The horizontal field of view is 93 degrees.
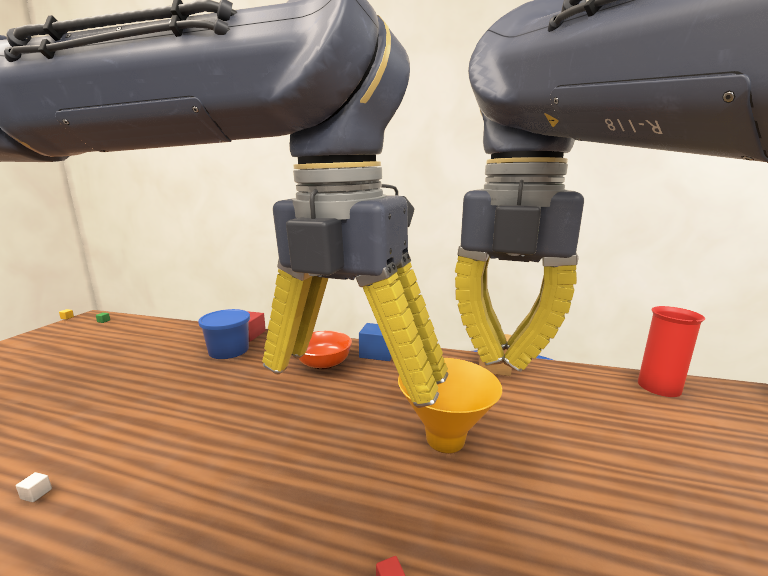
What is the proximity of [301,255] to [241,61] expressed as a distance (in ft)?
0.39

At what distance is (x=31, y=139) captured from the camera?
0.857 feet

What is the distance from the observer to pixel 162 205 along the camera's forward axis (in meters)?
2.56

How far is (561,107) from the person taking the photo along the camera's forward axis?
0.696 feet

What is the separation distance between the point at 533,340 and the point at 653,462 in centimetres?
36.6

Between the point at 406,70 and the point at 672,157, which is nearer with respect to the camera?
the point at 406,70

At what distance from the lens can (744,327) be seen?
1.90 m

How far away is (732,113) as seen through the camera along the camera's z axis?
0.13 m

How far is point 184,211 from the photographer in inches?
99.43

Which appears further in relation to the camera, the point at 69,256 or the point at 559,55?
the point at 69,256

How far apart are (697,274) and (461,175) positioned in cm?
132.2

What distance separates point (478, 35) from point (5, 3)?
2.91 meters

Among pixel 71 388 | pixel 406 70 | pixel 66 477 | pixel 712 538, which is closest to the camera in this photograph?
pixel 406 70

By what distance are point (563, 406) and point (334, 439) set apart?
1.289 feet

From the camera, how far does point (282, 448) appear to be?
52.7 centimetres

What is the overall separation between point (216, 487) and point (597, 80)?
1.811 feet

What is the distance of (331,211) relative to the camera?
241 mm

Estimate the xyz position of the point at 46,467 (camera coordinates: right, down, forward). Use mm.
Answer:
(-454, 241, 491)

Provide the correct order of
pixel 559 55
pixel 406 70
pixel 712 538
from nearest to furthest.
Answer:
pixel 559 55
pixel 406 70
pixel 712 538

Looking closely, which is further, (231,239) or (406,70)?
(231,239)

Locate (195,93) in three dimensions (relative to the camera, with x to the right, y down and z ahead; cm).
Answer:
(-11.7, -12.1, 22.7)

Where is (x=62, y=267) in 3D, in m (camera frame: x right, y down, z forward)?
(-2.380, -0.152, 2.701)

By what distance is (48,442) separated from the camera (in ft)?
1.76
